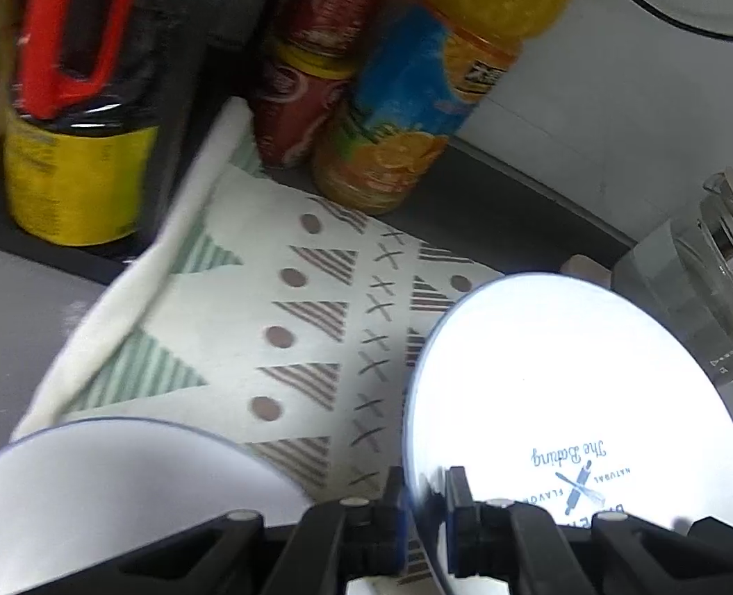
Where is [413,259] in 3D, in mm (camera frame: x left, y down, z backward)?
(-35, -29, -390)

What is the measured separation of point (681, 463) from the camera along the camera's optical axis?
0.194 m

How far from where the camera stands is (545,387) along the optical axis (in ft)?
0.652

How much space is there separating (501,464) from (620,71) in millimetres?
351

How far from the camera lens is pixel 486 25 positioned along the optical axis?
0.267 m

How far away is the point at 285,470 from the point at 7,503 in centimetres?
14.4

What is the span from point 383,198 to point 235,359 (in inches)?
6.61

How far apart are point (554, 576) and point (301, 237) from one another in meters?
0.308

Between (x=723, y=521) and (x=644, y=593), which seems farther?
(x=723, y=521)

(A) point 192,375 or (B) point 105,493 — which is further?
(A) point 192,375

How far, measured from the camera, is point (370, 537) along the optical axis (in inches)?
3.83

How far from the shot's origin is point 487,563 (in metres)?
0.096

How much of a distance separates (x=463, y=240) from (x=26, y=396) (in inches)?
13.43

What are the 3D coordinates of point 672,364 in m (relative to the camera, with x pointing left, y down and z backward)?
(-0.142, 0.029, -0.209)

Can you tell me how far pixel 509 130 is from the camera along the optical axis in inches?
16.89

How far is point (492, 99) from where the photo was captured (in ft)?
1.330

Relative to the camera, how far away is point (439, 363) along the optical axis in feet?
0.567

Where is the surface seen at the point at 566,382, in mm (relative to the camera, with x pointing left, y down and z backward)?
(-83, 34, -202)

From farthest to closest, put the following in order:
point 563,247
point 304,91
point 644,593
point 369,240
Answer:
point 563,247, point 369,240, point 304,91, point 644,593

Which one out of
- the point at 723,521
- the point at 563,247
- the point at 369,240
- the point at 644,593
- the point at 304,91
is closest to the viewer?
the point at 644,593

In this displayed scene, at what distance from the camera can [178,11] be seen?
18.5 centimetres

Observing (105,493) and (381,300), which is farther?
(381,300)

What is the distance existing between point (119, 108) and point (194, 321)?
0.130 m
